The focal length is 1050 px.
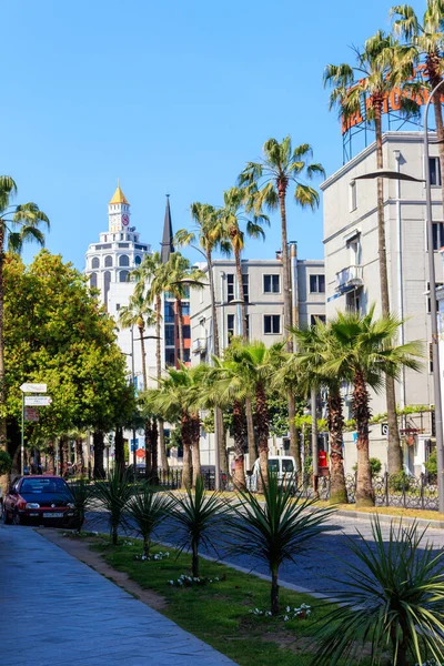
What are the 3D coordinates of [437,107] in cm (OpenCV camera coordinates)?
(695, -727, 3391)

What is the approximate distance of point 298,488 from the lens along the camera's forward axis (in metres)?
11.0

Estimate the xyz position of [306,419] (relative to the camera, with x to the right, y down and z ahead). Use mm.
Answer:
(5367, 5437, 66562)

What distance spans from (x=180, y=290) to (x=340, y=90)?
3259cm

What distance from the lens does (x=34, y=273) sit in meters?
50.3

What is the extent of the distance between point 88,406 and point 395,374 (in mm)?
22052

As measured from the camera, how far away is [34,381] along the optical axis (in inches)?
1873

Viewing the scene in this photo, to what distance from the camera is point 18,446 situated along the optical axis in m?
52.3

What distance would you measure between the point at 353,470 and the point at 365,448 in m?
25.1

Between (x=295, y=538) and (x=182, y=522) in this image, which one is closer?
(x=295, y=538)

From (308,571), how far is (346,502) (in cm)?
1751

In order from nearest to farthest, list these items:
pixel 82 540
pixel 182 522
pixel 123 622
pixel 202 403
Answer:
pixel 123 622 < pixel 182 522 < pixel 82 540 < pixel 202 403

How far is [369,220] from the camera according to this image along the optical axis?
56.5m

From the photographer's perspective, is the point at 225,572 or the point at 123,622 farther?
the point at 225,572

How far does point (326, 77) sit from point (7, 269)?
17.9 m

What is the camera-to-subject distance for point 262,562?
58.2ft

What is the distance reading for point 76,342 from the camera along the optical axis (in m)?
49.6

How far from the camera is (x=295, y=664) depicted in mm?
7941

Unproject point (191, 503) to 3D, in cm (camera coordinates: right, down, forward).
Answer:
(-40, 225, 1388)

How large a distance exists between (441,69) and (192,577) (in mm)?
23749

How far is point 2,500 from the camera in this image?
34156mm

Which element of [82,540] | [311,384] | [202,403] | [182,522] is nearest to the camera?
[182,522]

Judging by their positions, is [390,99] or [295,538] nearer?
[295,538]
